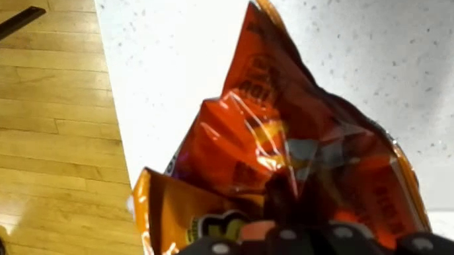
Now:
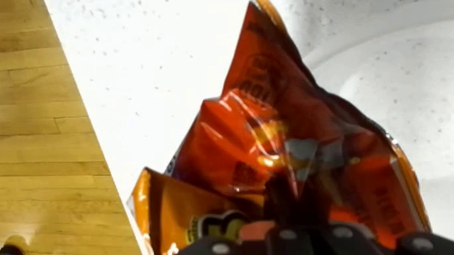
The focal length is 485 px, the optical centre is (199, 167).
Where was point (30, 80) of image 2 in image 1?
[36, 79]
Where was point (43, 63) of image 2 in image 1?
[52, 65]
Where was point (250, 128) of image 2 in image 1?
moved
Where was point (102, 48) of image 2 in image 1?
[155, 136]
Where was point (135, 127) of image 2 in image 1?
hidden
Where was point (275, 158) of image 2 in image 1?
moved
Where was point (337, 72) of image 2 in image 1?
hidden
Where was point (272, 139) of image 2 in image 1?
moved
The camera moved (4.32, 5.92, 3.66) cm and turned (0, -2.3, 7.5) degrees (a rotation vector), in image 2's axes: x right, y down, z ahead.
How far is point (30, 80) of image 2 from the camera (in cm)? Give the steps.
Same point in image 1: (36, 79)
Lens distortion: small
Corrected for the turn = (36, 79) rotated by (0, 2.3, -7.5) degrees = (47, 101)
Parallax in y = 101 - 80 = 21 px
Pixels from centre = 101 - 167 = -66 px
Depth = (focal length * move down - pixels from centre * move ahead) / parallax = (485 * 5.92 - (-66) * 3.66) / 21 = (2871.2 - (-241.56)) / 21 = 3112.76 / 21 = 148.2 cm
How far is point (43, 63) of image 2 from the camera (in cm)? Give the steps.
Same point in image 1: (52, 65)
Lens distortion: small
Corrected for the turn = (52, 65) rotated by (0, 2.3, -7.5) degrees = (61, 85)
Parallax in y = 85 - 63 = 22 px
Pixels from centre = 85 - 167 = -82 px
Depth = (focal length * move down - pixels from centre * move ahead) / parallax = (485 * 5.92 - (-82) * 3.66) / 22 = (2871.2 - (-300.12)) / 22 = 3171.32 / 22 = 144.2 cm
